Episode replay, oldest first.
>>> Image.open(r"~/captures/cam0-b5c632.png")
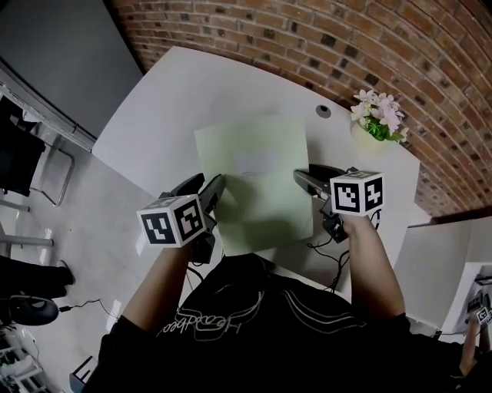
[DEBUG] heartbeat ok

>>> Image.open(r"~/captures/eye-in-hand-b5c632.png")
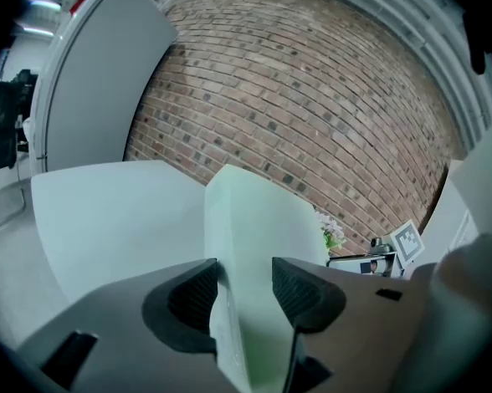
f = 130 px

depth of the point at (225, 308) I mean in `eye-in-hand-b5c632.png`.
8.2 centimetres
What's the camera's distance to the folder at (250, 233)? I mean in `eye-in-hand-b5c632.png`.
10.9 centimetres
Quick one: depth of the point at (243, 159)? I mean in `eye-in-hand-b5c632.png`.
58.2 centimetres
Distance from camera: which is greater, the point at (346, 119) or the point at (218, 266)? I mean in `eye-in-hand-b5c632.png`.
The point at (346, 119)
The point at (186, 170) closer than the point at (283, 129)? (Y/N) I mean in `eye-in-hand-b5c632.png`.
N
